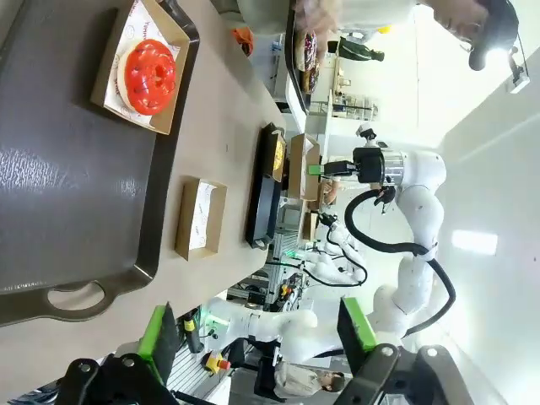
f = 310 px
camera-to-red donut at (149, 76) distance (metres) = 0.31
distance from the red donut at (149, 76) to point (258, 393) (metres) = 3.57
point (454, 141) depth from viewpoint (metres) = 3.53
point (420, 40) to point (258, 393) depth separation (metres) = 0.93
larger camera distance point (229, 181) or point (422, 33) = point (422, 33)
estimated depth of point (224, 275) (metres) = 0.77
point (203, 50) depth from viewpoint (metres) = 0.49
